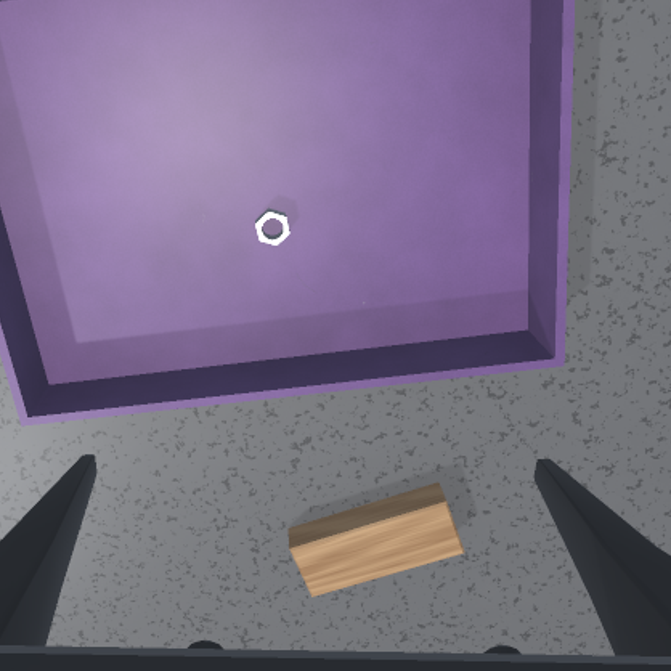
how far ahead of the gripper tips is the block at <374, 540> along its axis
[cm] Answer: Roughly 12.6 centimetres ahead of the tips.
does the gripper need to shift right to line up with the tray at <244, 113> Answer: no
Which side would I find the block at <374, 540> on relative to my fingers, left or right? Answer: Pretty sure it's right.
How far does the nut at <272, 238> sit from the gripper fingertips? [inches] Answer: The gap is 5.6 inches.
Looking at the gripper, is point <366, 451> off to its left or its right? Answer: Right, that's it.
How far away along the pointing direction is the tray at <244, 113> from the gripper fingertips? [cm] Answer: It's 15.0 centimetres.
